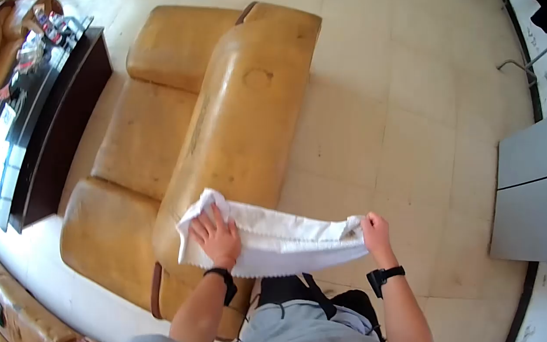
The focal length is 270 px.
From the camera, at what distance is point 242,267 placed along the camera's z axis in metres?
0.722

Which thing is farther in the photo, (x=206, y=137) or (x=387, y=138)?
(x=387, y=138)

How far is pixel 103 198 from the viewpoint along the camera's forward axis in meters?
1.059

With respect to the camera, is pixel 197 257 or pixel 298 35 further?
pixel 298 35

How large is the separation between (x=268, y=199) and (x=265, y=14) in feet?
2.449

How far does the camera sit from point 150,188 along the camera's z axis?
3.933 feet

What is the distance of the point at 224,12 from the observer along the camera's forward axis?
1.203 meters

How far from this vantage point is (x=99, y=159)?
1.200 meters

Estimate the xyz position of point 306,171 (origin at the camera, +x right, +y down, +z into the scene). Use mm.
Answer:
(203, 4, 1650)

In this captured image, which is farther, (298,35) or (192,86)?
(192,86)

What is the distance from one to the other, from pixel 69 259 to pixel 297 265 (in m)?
1.188

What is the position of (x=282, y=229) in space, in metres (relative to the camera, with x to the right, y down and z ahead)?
(0.025, 0.160, 0.724)

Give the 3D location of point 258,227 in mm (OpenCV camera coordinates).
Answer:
(-42, 156, 728)

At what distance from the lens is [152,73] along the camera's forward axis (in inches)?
47.80

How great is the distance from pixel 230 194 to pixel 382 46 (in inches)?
70.04

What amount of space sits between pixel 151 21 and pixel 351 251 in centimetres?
145.4

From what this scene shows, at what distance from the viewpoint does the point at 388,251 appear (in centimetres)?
55.0

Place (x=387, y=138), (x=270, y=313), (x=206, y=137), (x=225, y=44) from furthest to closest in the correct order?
(x=387, y=138) > (x=225, y=44) > (x=206, y=137) > (x=270, y=313)

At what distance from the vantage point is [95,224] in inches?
39.60

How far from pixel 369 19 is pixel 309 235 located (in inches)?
75.02

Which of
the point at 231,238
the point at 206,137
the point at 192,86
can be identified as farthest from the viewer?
the point at 192,86

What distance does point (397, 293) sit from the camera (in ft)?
1.537

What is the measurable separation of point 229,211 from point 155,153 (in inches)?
26.72
